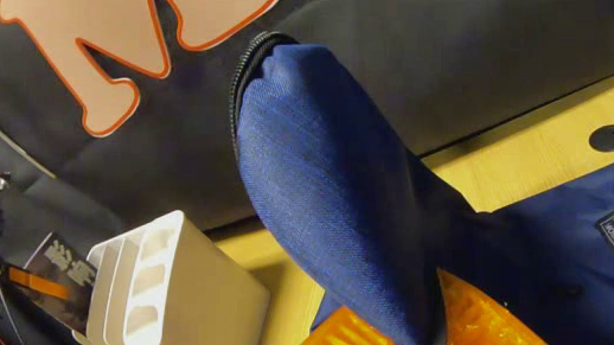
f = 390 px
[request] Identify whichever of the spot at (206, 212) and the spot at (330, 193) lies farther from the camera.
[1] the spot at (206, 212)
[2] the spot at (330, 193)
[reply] 1
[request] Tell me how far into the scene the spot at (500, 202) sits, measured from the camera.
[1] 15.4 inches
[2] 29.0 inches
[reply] 1
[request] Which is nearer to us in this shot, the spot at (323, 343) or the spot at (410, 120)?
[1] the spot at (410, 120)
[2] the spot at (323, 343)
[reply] 2
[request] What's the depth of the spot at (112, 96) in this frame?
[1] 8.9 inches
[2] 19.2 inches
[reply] 2
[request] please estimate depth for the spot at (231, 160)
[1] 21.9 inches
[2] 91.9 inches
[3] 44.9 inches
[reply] 1
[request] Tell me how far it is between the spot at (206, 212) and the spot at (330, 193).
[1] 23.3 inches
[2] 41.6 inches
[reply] 1
